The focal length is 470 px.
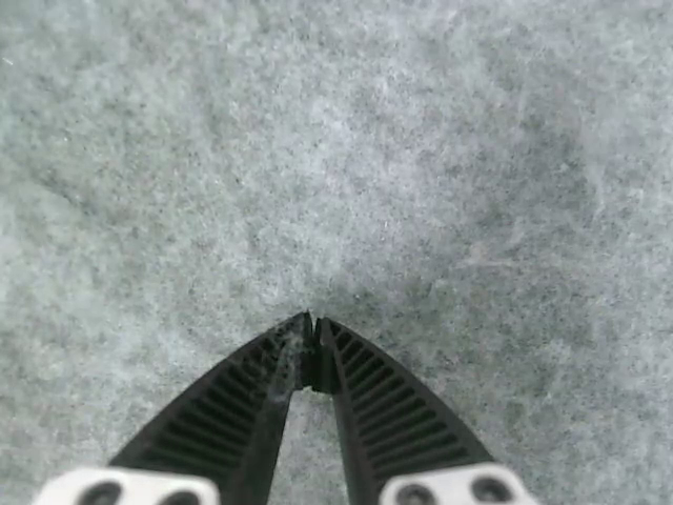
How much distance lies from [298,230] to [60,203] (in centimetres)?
6.9

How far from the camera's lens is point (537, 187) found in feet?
0.526

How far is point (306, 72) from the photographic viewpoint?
0.497 ft

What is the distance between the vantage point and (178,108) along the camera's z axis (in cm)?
14.5

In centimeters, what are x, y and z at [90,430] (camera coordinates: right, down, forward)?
(-7.3, 5.1, 13.5)

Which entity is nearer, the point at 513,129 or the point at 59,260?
the point at 59,260

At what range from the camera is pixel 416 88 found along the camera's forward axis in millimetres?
157

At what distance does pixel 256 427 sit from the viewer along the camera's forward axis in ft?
0.290

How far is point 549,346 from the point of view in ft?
0.517

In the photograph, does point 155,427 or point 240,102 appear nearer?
point 155,427

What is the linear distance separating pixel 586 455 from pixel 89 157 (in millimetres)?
182

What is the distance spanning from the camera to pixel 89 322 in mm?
137

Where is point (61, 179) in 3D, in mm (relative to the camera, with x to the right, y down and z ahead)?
(-83, -21, 138)

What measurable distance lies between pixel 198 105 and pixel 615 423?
0.170 m

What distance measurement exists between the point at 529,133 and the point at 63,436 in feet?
0.562

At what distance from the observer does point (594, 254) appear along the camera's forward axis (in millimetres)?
162

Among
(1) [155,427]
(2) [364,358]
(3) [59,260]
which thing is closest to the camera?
(1) [155,427]

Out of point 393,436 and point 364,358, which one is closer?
point 393,436

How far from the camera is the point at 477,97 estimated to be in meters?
0.159

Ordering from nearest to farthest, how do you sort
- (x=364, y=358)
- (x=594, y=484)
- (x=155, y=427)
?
(x=155, y=427) → (x=364, y=358) → (x=594, y=484)

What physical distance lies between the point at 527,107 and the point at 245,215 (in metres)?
0.101

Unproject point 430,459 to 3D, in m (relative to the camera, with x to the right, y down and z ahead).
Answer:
(0.015, 0.036, 0.083)

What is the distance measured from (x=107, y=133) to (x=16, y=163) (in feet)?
0.087
